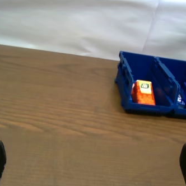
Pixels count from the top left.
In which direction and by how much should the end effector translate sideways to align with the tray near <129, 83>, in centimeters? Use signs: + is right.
+6.6
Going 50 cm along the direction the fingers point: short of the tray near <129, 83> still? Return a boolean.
false
